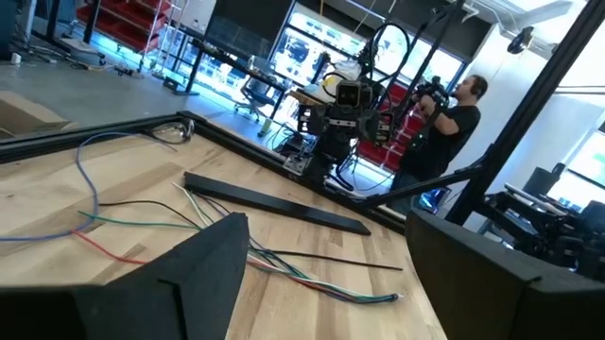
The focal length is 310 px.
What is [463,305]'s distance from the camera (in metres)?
0.08

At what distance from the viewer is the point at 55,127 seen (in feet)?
4.95

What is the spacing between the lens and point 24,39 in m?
2.88

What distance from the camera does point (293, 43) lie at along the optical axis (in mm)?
4214

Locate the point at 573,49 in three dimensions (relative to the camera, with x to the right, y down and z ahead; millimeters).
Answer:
(543, -249, 613)

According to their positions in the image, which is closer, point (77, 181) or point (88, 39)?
point (77, 181)

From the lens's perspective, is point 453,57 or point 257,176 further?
point 453,57

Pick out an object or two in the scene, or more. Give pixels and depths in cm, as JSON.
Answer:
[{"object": "table", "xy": [312, 241], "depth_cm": 51.0}]

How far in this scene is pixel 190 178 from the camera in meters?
0.50

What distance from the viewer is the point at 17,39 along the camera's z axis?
2.83 meters

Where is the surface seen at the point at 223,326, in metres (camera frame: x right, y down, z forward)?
(-0.021, 0.040, 0.080)

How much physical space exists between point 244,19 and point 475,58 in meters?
3.12

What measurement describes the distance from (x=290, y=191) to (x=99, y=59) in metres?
4.22

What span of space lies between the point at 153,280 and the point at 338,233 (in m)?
0.54

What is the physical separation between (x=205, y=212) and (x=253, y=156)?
1.024ft

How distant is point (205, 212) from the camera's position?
0.45 m

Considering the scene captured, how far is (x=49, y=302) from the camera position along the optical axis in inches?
1.41

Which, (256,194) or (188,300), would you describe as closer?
(188,300)
